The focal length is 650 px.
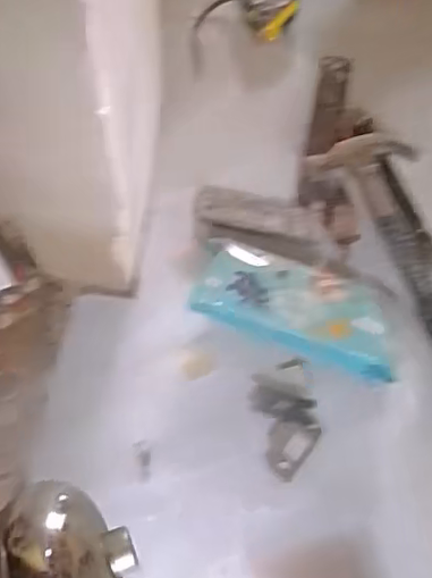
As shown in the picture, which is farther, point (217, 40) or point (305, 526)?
point (217, 40)

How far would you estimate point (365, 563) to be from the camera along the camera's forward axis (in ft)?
1.857

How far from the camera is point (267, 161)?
692mm

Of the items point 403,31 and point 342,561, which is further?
point 403,31

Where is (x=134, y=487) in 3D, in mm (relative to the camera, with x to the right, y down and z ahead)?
(-73, 171, 572)

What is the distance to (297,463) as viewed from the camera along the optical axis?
1.957ft

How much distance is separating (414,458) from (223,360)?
183mm

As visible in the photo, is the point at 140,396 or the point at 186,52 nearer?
the point at 140,396

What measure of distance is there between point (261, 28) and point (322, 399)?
41.5 cm

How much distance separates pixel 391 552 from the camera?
570mm

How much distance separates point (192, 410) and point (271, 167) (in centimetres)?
26.5

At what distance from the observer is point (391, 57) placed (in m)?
0.777

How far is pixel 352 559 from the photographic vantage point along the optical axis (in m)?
0.568

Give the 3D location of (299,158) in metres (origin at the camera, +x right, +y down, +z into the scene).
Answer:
(0.085, -0.138, 0.690)

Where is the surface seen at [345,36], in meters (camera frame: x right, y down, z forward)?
(0.149, -0.297, 0.772)

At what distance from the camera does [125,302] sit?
64.0 centimetres

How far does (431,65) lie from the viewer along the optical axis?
776 mm

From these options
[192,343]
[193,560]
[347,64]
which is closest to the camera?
[193,560]

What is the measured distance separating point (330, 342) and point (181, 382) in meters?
0.141

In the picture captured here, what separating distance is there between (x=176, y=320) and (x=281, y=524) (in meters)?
0.202

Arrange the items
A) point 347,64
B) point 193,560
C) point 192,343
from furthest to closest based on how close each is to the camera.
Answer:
point 347,64
point 192,343
point 193,560

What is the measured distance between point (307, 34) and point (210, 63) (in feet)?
0.384

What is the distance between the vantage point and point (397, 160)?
0.681 meters
